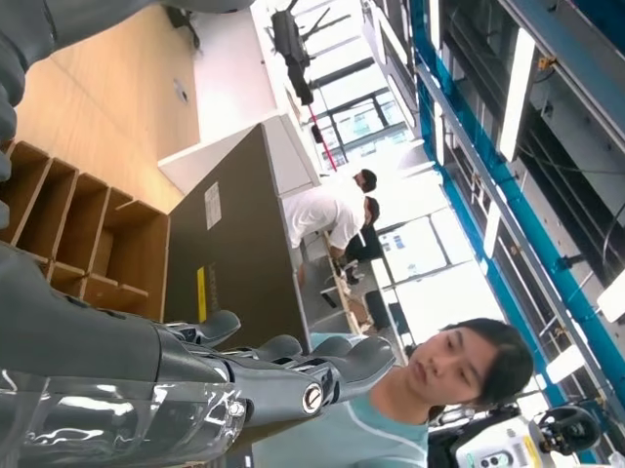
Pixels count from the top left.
**Question:** Find the distance between the spot at (141, 306) and the camera. I need it in millimetres.
**Answer:** 343 millimeters.

**Question:** Find the distance between the spot at (521, 367) and the camera. I need it in millimetres.
**Answer:** 787 millimeters.

**Question:** Find the distance between the spot at (240, 302) and the camera. I need it in millimetres.
**Answer:** 431 millimeters.

